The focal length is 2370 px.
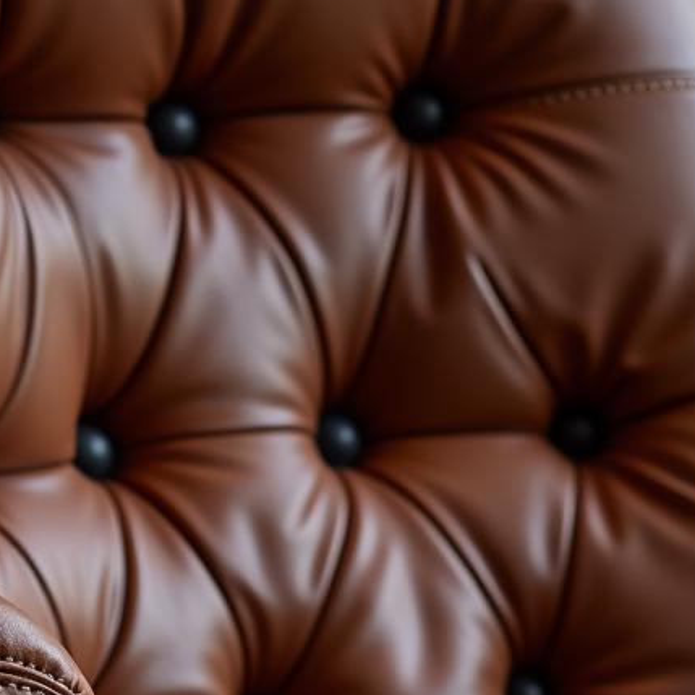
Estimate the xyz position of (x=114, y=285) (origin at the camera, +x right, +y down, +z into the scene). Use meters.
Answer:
(-0.13, -0.03, 1.35)

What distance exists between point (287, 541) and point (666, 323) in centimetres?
28

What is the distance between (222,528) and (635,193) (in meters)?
0.34

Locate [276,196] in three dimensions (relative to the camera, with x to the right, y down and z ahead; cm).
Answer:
(-4, -9, 141)

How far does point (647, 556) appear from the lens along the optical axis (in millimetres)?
1384

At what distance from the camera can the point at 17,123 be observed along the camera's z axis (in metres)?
1.37

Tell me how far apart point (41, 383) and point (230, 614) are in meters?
0.17

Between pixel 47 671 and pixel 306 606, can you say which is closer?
pixel 47 671

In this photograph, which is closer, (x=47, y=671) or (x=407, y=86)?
(x=47, y=671)

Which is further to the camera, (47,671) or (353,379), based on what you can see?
(353,379)

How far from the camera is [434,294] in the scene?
1.43 meters

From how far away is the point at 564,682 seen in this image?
54.1 inches

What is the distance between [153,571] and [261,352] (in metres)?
0.16

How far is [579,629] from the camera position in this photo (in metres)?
1.37

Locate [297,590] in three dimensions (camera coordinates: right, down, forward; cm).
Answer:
(-3, 14, 132)

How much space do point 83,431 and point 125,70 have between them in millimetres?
212

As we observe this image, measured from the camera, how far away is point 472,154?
1.47 metres

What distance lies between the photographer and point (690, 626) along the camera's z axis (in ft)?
4.47

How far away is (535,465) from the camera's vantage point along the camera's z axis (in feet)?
4.64

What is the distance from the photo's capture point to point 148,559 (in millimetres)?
1298

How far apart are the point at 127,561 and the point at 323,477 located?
5.5 inches
